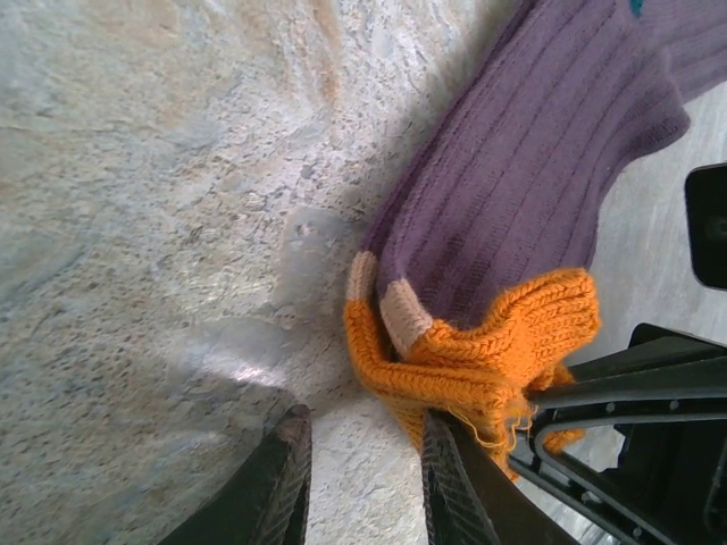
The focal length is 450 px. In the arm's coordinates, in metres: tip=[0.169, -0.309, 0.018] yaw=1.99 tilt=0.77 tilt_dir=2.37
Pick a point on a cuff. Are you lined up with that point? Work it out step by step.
Cuff: pixel (489, 353)
Where the gripper would land if lowered vertically: (335, 408)
Error right in the image ≈ 0.012 m
Error up in the image ≈ 0.020 m
Image right, in the arm's axes = (cos(yaw), sin(yaw)) = (cos(1.99), sin(1.99)) = (-0.407, 0.913)
Image up, in the arm's axes = (-sin(yaw), cos(yaw)) = (-0.913, -0.407)
Move = error right × image right + error up × image up = 0.012 × (-0.407, 0.913) + 0.020 × (-0.913, -0.407) = (-0.023, 0.003) m
New position = tip + move = (0.169, -0.309) + (-0.023, 0.003) = (0.146, -0.306) m
Length of the move = √((-0.023)² + 0.003²) = 0.023 m
Lined up (within 0.02 m)? 0.023 ≥ 0.02, so no
